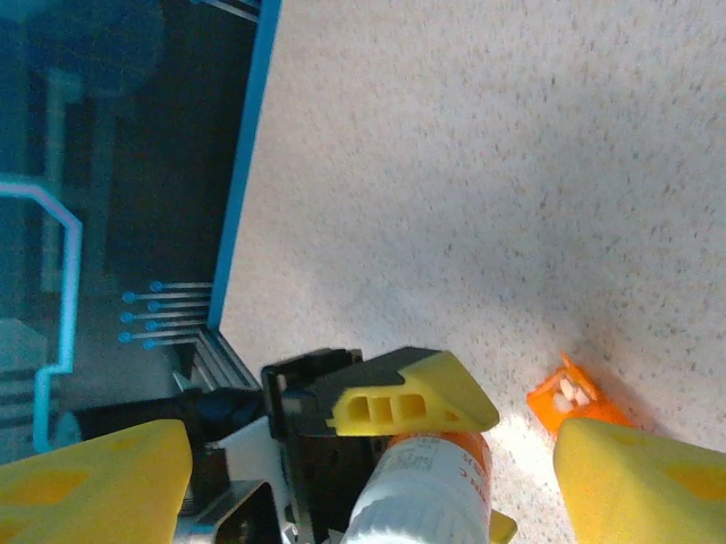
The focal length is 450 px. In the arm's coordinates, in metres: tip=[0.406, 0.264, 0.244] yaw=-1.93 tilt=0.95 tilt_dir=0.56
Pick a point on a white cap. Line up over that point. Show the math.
White cap: pixel (394, 520)
Spot straight below the gripper: (681, 350)
Offset right in the image ≈ -0.019 m
Offset up in the image ≈ -0.031 m
Image right, in the arm's axes = (cos(yaw), sin(yaw)) = (cos(-1.93), sin(-1.93)) = (-0.352, -0.936)
Image up, in the arm's axes = (-sin(yaw), cos(yaw)) = (0.936, -0.352)
Move = offset right × image right + offset up × image up = -0.019 × (-0.352, -0.936) + (-0.031) × (0.936, -0.352) = (-0.022, 0.029) m
Goal = tip + move = (0.406, 0.264) + (-0.022, 0.029) = (0.384, 0.293) m
Distance to move = √((-0.022)² + 0.029²) = 0.036 m
Lined up before moving (within 0.02 m)? 0.036 ≥ 0.02, so no
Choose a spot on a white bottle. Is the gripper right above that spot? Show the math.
White bottle: pixel (424, 495)
Spot straight below the gripper: (681, 350)
Offset right in the image ≈ -0.019 m
Offset up in the image ≈ -0.029 m
Image right, in the arm's axes = (cos(yaw), sin(yaw)) = (cos(-1.93), sin(-1.93)) = (-0.352, -0.936)
Image up, in the arm's axes = (-sin(yaw), cos(yaw)) = (0.936, -0.352)
Move = offset right × image right + offset up × image up = -0.019 × (-0.352, -0.936) + (-0.029) × (0.936, -0.352) = (-0.020, 0.028) m
Goal = tip + move = (0.406, 0.264) + (-0.020, 0.028) = (0.386, 0.292) m
Distance to move = √((-0.020)² + 0.028²) = 0.034 m
Lined up (within 0.02 m)? 0.034 ≥ 0.02, so no
